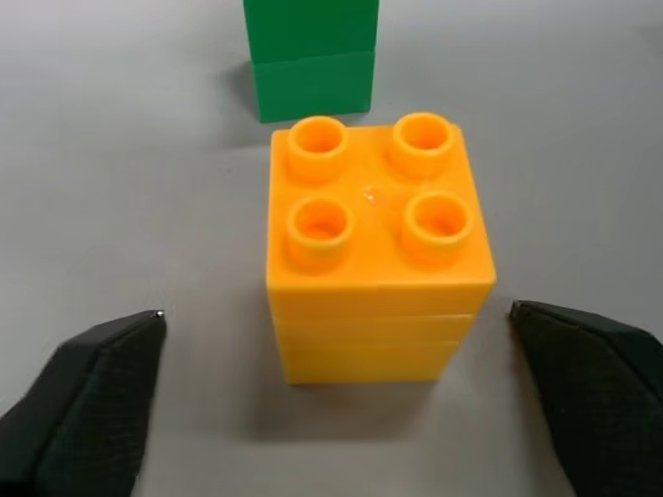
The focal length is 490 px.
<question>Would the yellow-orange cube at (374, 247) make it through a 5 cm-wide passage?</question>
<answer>yes</answer>
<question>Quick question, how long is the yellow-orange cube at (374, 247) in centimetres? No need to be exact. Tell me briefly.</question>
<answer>Roughly 4 cm.</answer>
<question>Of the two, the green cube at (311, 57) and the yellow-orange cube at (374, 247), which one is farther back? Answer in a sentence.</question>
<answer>The green cube is more distant.</answer>
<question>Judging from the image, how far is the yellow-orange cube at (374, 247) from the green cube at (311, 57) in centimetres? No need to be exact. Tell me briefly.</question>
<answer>Close to 7 cm.</answer>
